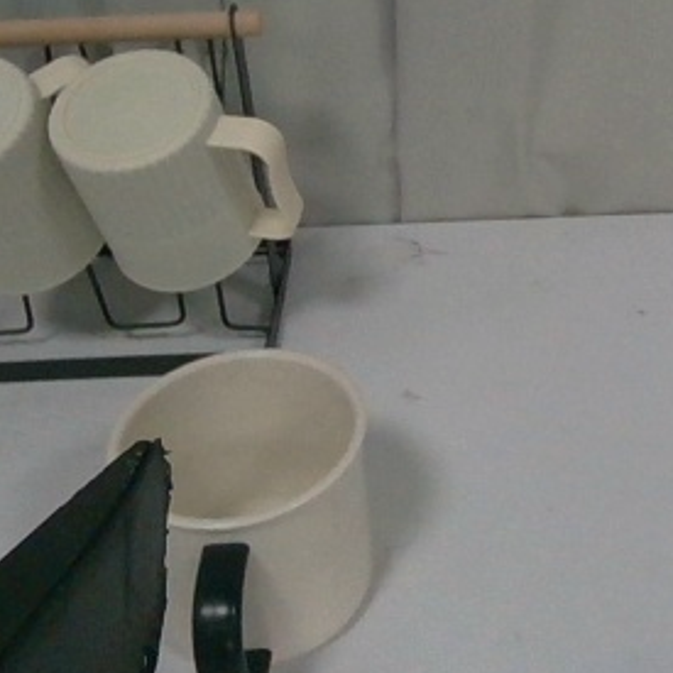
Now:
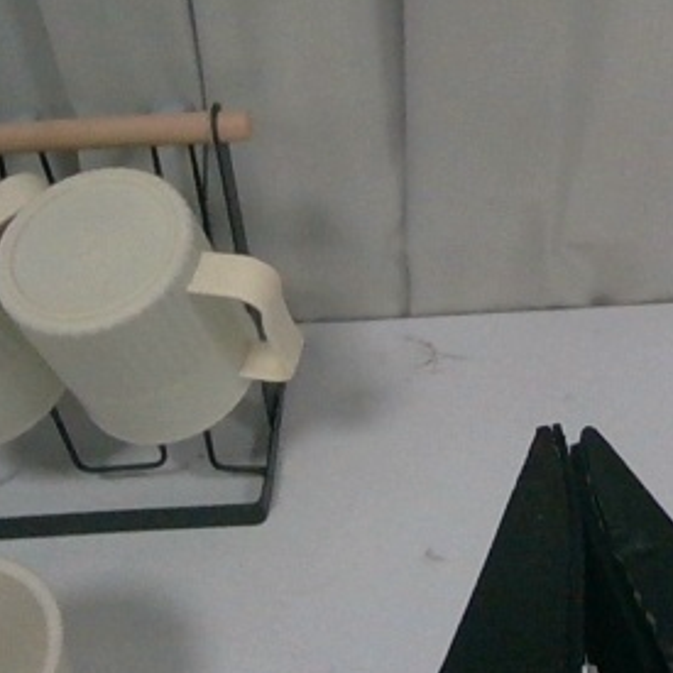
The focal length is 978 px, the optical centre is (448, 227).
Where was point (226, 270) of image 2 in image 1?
[239, 129]
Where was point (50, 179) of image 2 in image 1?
[92, 62]
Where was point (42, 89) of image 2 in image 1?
[86, 1]
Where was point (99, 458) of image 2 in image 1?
[127, 317]
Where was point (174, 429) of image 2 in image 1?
[192, 277]
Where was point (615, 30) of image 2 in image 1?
out of view
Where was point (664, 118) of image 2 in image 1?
[620, 37]
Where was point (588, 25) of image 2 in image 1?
out of view
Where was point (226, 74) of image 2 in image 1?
out of view
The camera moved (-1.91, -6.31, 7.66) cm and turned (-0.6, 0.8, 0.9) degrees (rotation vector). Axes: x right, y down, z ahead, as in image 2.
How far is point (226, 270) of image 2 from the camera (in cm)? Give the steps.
Same point in image 1: (239, 129)
Lens distortion: small
With the camera's turn undone = (239, 129) rotated by (0.6, -0.8, -0.9) degrees = (223, 122)
Disparity in y = 122 - 270 = -148 px
Pixels from centre = 122 - 227 = -105 px
Depth = (focal length × move down - pixels from centre × move ahead) / disparity = (978 × (-6.31) - (-105) × 7.66) / (-148) = (-6171.18 - (-804.3)) / (-148) = -5366.88 / (-148) = 36.3 cm
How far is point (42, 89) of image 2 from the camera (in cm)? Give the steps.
Same point in image 1: (86, 1)
Lens distortion: small
With the camera's turn undone = (86, 1) rotated by (0.6, -0.8, -0.9) degrees = (66, -5)
Disparity in y = -5 - 89 = -94 px
Pixels from centre = -5 - 227 = -232 px
Depth = (focal length × move down - pixels from centre × move ahead) / disparity = (978 × (-6.31) - (-232) × 7.66) / (-94) = (-6171.18 - (-1777.12)) / (-94) = -4394.06 / (-94) = 46.7 cm
